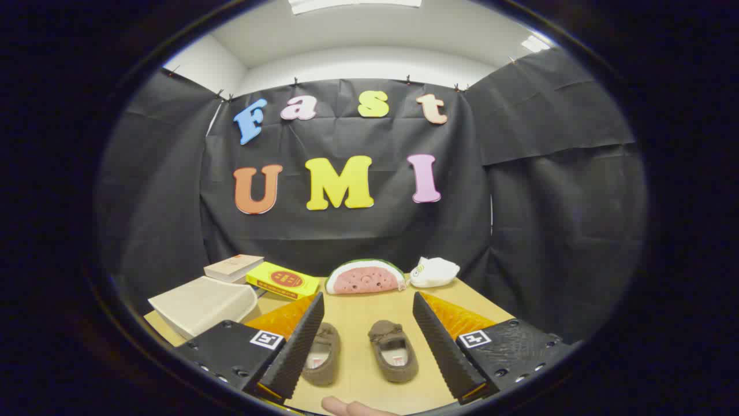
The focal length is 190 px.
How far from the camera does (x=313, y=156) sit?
3.090 feet

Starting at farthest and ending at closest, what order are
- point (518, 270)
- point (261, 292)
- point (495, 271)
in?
point (495, 271) > point (518, 270) > point (261, 292)

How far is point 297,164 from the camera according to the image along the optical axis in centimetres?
93.4

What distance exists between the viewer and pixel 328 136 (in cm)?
94.9

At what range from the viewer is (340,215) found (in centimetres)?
95.0

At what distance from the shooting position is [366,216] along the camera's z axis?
96.1 cm

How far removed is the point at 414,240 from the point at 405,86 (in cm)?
118.0

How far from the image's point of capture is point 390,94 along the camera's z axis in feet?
3.253

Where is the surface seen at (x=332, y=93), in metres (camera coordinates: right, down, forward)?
(-0.273, -0.871, 0.950)

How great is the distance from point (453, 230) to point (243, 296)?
3.388 ft

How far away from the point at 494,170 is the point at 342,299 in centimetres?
112.9

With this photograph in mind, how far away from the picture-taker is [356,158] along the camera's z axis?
96.5 cm

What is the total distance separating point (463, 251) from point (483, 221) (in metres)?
0.247

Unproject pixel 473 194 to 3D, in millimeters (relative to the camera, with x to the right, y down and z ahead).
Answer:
(589, -116, 1006)

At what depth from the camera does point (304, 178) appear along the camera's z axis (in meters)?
0.938

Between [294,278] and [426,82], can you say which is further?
[426,82]

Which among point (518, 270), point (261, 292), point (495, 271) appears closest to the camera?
point (261, 292)

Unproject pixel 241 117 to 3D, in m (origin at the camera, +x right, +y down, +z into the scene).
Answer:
(-0.940, -0.757, 0.878)

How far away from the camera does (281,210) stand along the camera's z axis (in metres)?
0.919

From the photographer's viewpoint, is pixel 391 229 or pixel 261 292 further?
pixel 391 229

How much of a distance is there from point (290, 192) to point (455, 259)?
1034 millimetres

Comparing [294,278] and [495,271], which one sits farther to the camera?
[495,271]

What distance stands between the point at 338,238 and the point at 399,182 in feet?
1.530
